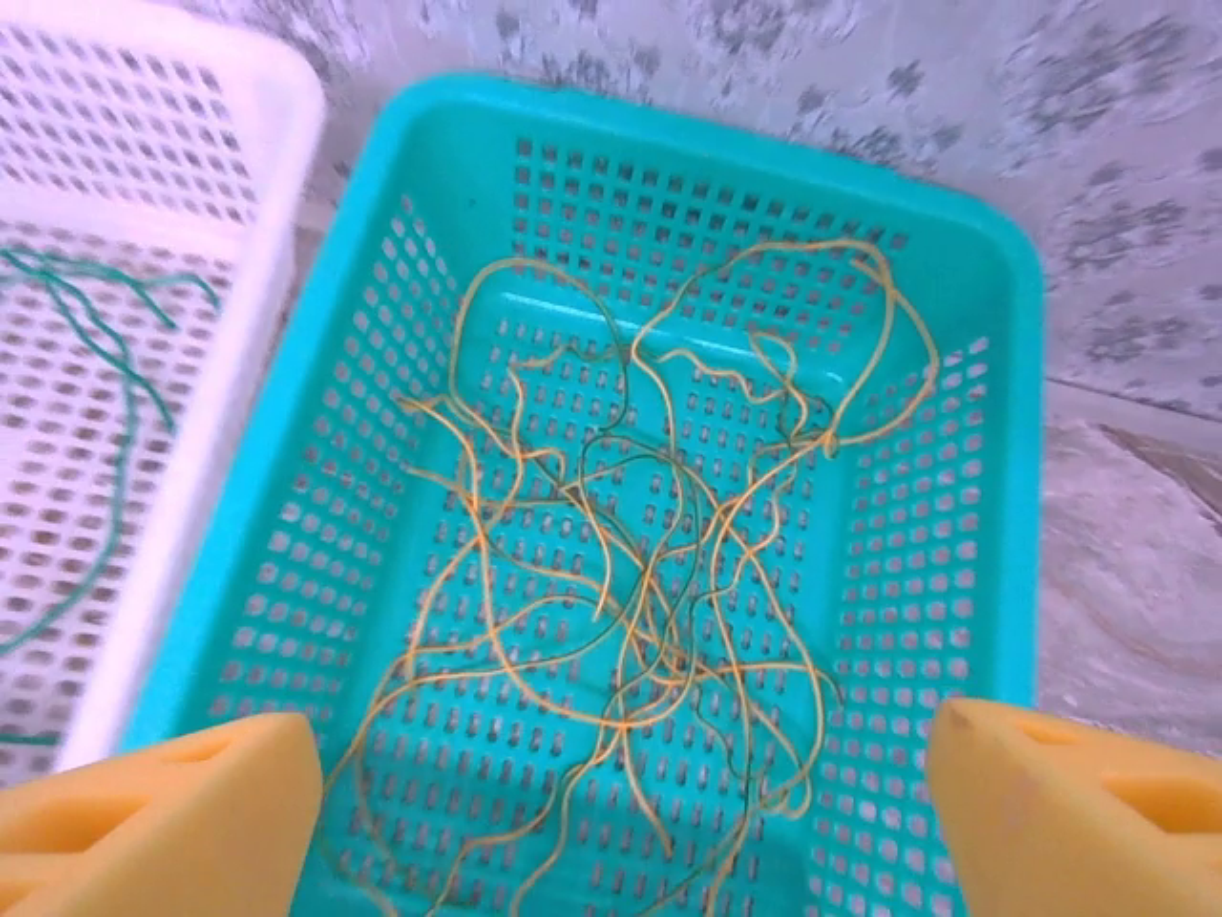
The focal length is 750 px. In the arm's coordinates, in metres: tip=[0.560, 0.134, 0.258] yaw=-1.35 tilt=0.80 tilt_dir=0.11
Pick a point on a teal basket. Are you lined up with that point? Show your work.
Teal basket: at (354, 365)
Spot straight below the gripper: (560, 739)
Offset right in the image ≈ -0.079 m
Offset up in the image ≈ 0.129 m
Image right, in the arm's axes = (cos(yaw), sin(yaw)) = (cos(-1.35), sin(-1.35)) = (0.219, -0.976)
Image up, in the arm's axes = (-sin(yaw), cos(yaw)) = (0.976, 0.219)
Move = offset right × image right + offset up × image up = -0.079 × (0.219, -0.976) + 0.129 × (0.976, 0.219) = (0.109, 0.105) m
New position = tip + move = (0.560, 0.134) + (0.109, 0.105) = (0.669, 0.239) m
Distance to move = √(0.109² + 0.105²) = 0.151 m
Lined up (within 0.02 m)? 0.151 ≥ 0.02, so no
